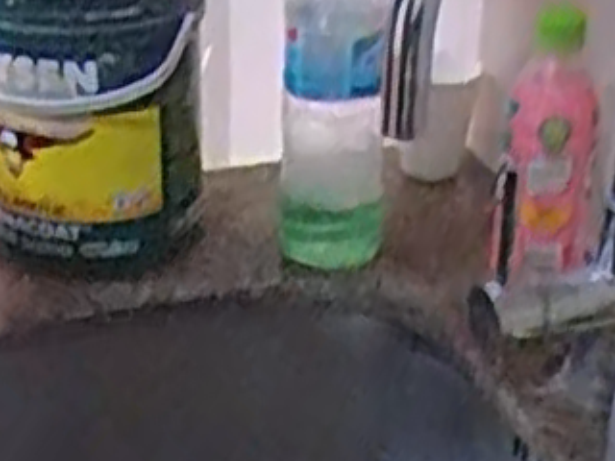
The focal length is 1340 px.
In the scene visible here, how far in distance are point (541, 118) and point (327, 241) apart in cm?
20.7

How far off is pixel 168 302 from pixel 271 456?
0.548 ft

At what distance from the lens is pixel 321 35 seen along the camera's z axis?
0.964m

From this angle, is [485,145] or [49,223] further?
[485,145]

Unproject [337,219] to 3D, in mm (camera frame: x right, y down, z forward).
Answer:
(22, -8, 1018)

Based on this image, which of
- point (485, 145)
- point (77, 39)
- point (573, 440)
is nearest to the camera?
point (573, 440)

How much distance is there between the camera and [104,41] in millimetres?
916

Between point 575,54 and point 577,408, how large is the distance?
0.760 ft

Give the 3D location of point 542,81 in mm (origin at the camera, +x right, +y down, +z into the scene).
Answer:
(153, -97, 878)

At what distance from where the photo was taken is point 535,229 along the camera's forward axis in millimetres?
928

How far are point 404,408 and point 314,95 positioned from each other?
23.8 centimetres

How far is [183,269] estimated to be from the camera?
3.243 ft

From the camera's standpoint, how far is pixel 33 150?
3.096 ft

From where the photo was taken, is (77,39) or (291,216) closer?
(77,39)

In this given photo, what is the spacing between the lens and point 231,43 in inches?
68.58

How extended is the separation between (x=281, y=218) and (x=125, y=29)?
0.659ft

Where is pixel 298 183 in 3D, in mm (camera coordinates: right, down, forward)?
(-7, -36, 1019)

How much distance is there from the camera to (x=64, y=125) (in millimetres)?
936

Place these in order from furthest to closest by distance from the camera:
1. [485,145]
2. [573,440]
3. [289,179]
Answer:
[485,145] > [289,179] > [573,440]

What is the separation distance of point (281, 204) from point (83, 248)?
160 mm

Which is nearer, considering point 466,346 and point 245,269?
point 466,346

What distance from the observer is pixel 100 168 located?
37.47 inches

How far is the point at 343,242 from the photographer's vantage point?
1013 millimetres
